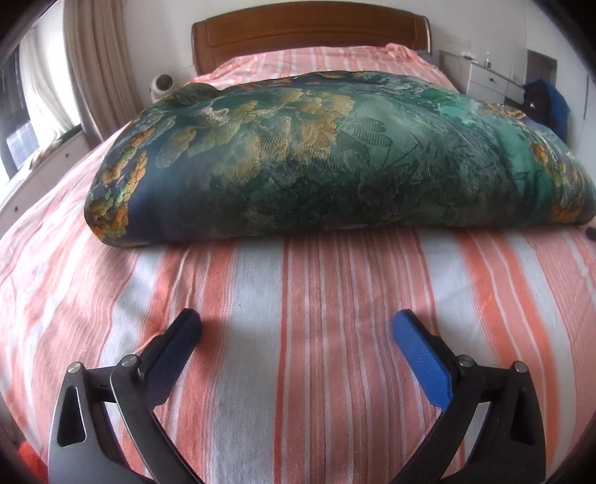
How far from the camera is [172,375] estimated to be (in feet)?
0.240

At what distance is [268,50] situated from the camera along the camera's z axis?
1.154 m

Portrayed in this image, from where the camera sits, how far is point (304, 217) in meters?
0.113

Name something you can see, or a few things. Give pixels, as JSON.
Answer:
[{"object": "curtain", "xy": [93, 56]}, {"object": "wooden headboard", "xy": [308, 33]}]

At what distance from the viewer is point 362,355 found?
0.100 m

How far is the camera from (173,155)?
0.105m

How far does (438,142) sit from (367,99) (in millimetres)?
49

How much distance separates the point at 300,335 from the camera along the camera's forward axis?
107 mm

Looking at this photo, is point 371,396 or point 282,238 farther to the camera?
point 282,238

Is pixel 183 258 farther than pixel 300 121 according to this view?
Yes

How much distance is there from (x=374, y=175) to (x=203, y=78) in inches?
69.13

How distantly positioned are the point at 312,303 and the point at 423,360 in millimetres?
63

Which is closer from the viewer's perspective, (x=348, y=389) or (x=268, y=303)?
(x=348, y=389)

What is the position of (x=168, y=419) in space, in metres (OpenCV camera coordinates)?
(-0.064, 0.087, 0.077)

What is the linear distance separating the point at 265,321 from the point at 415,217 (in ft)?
0.325

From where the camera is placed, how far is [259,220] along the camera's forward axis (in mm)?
114

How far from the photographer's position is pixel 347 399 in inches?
3.42

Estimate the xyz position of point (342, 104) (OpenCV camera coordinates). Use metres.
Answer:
(0.026, -0.079, 0.108)
